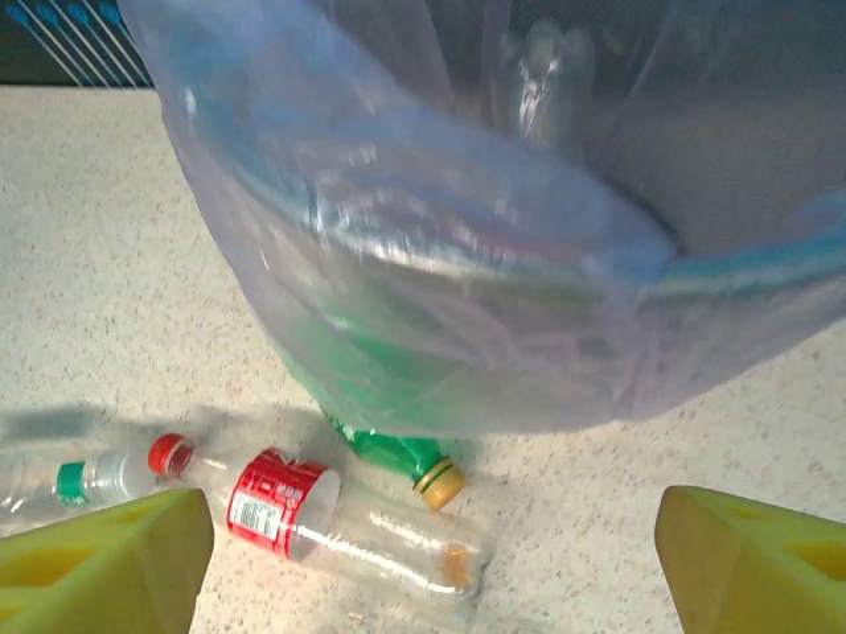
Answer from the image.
Measure the sideways offset of the white bottle at [292, 507] from the jaws. left 8.1 centimetres
The white bottle at [292, 507] — how far ahead of the fingertips along the approach axis? around 15.9 centimetres
How much further along its pointing direction must the tool tip go to reach the level of the green bottle at [415, 458]? around 18.9 centimetres
Relative to my fingertips, how far to the side is the green bottle at [415, 458]? left 0.8 centimetres
